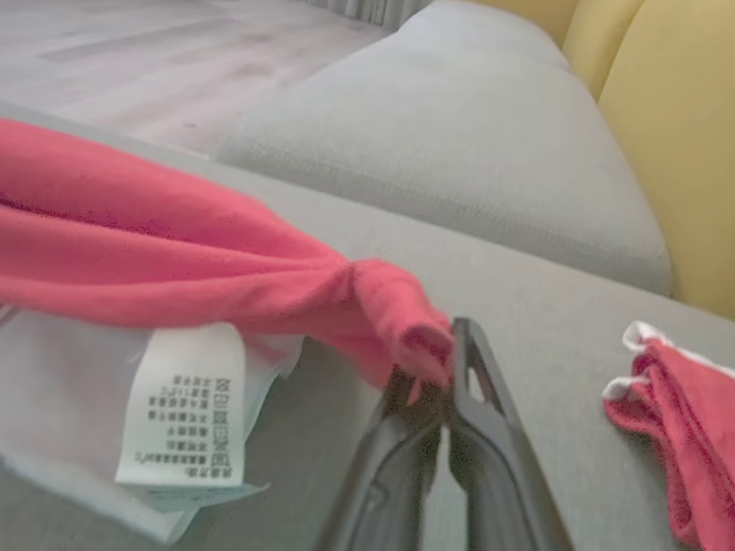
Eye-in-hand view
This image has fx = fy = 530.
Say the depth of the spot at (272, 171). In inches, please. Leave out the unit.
23.1
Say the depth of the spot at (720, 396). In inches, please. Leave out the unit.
8.9
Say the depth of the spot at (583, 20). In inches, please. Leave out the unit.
78.2
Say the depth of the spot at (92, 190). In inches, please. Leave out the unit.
8.6
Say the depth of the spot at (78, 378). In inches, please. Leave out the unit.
8.5
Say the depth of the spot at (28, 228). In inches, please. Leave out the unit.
7.9
